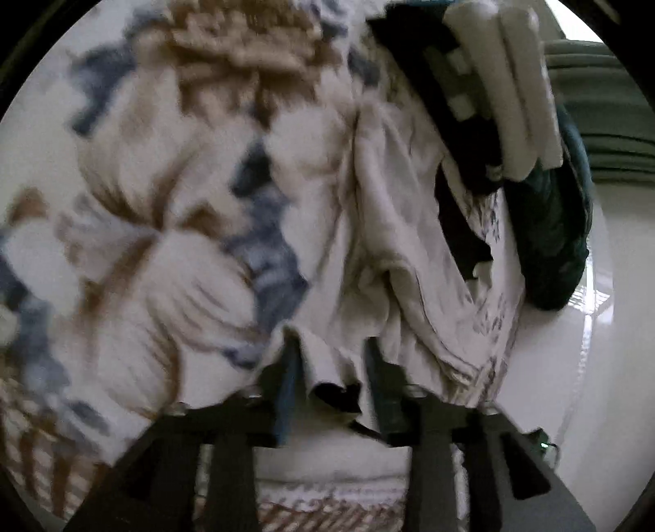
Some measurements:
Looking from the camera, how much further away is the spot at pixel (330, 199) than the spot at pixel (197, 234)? 0.057 meters.
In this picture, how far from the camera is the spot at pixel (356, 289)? That's 0.198 meters.
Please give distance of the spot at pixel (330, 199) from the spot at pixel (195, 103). approx 0.113 meters
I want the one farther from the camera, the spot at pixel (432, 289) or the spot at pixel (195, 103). The farther one is the spot at pixel (432, 289).
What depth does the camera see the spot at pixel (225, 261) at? That's 0.128 meters.
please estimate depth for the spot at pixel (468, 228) Close to 0.333 meters.
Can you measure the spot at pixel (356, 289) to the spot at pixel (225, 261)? That's roughly 0.106 meters.
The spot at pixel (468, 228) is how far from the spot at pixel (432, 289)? Approximately 0.149 meters.
